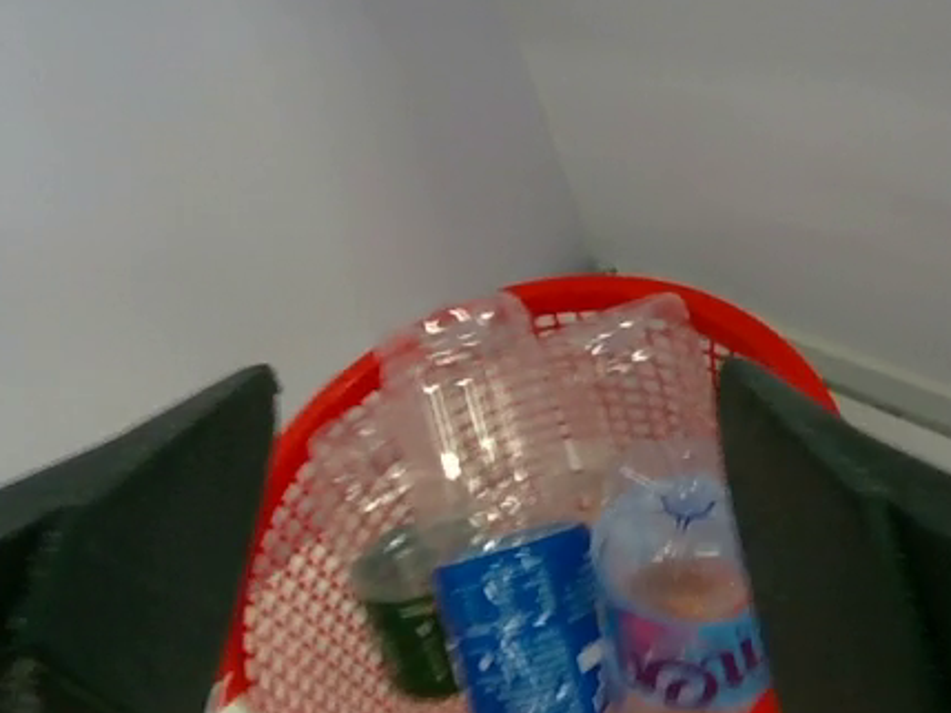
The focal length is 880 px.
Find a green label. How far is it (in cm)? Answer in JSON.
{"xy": [411, 634], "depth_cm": 35.6}
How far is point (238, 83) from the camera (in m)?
0.527
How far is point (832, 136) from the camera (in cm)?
51.0
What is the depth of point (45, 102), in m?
0.459
